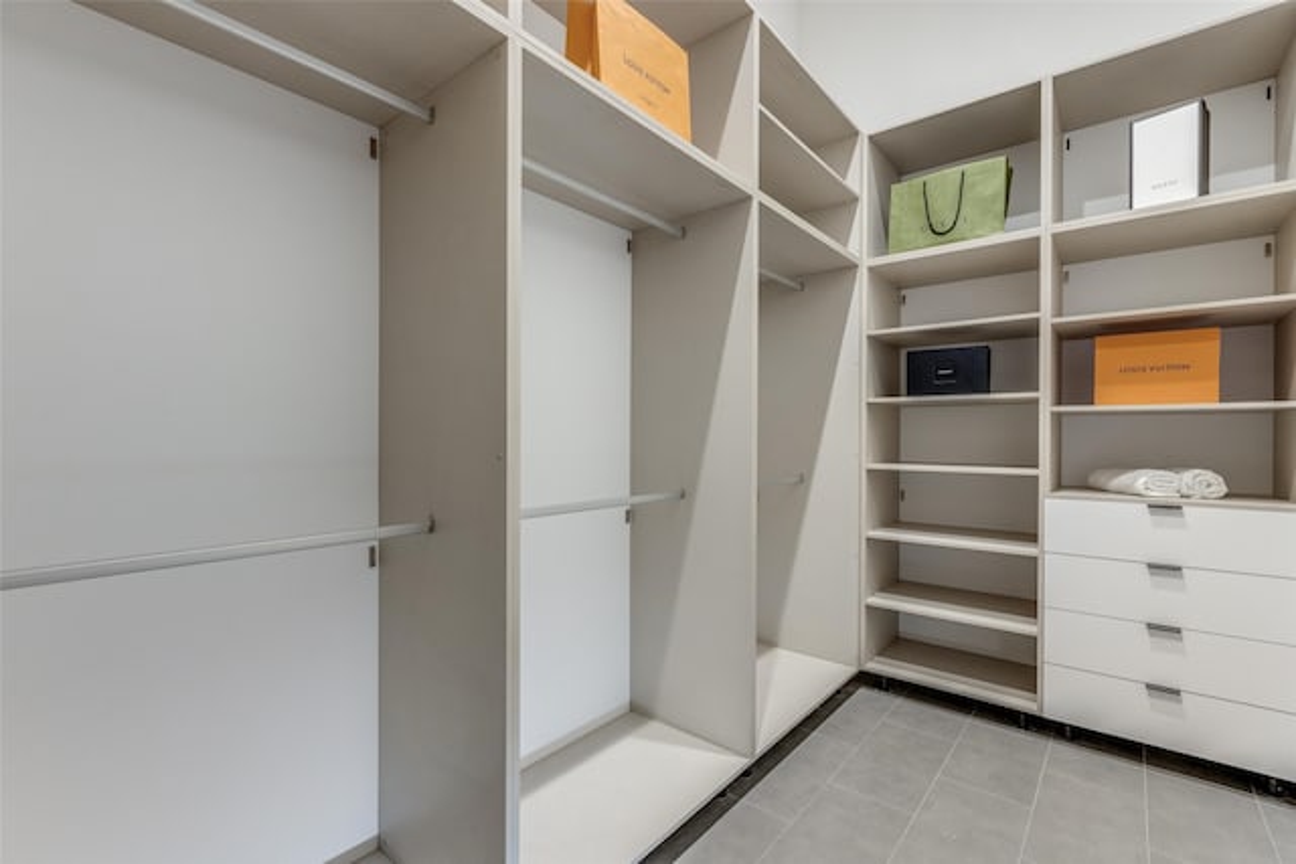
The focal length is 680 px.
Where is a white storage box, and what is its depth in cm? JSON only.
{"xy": [1171, 154], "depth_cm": 200.7}
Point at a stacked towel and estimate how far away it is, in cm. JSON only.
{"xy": [1159, 482], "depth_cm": 203.2}
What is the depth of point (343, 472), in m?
1.55
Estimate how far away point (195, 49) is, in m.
1.34
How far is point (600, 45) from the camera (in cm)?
153.9
